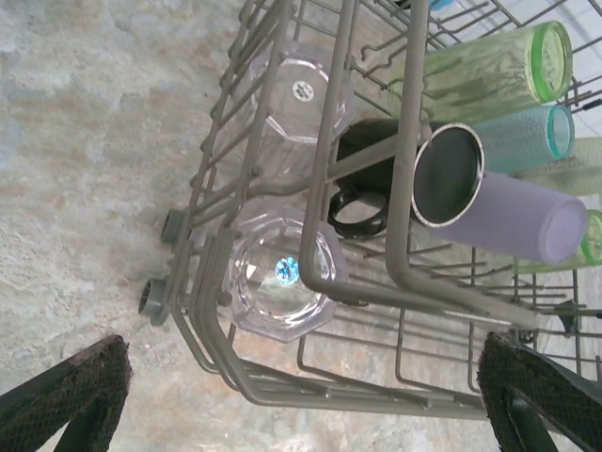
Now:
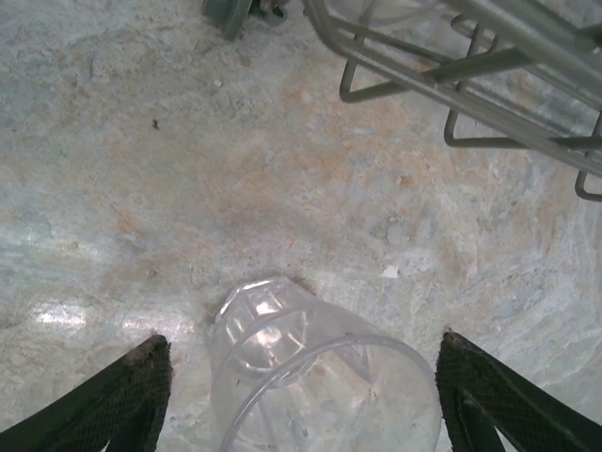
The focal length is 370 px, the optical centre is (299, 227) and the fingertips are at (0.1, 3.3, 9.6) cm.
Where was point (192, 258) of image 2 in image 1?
out of view
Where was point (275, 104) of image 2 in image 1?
[186, 352]
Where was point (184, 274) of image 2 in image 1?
out of view
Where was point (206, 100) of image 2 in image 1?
[139, 358]
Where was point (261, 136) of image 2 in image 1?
[177, 375]
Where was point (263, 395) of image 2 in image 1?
out of view
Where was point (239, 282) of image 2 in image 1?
out of view
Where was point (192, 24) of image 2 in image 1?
[131, 313]
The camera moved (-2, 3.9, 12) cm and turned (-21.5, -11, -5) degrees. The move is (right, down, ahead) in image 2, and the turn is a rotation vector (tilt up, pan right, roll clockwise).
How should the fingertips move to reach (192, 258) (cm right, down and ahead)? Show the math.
Match in image 1: out of view, so can't triangulate
Estimated depth ≈ 18.2 cm
Right of the camera = (x - centre x) × depth / focal length = (192 - 299) × 18.2 / 370 = -5.3 cm
Down from the camera = (y - centre y) × depth / focal length = (258 - 227) × 18.2 / 370 = 1.5 cm
Offset = (right, down, depth) - fingertips = (-5.3, 1.5, 18.2) - (0.1, 3.3, 9.6) = (-5.4, -1.8, 8.6) cm
Would the fingertips close on that exact spot? no
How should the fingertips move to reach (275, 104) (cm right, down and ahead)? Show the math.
Match in image 1: (186, 352)
Lens distortion: small
With the camera's turn undone = (186, 352) rotated by (21.5, 11, 5) degrees = (261, 200)
Shift in y = 200 - 104 = 96 px
Pixels from centre = 200 - 227 = -27 px
Depth = (focal length × move down - pixels from centre × move ahead) / shift = (370 × 3.9 - (-27) × 12) / 96 = (1443 - (-324)) / 96 = 1767 / 96 = 18.4 cm
Right of the camera = (x - centre x) × depth / focal length = (275 - 299) × 18.4 / 370 = -1.2 cm
Down from the camera = (y - centre y) × depth / focal length = (104 - 227) × 18.4 / 370 = -6.1 cm
Offset = (right, down, depth) - fingertips = (-1.2, -6.1, 18.4) - (0.1, 3.3, 9.6) = (-1.3, -9.4, 8.8) cm
Would the fingertips close on that exact spot? no
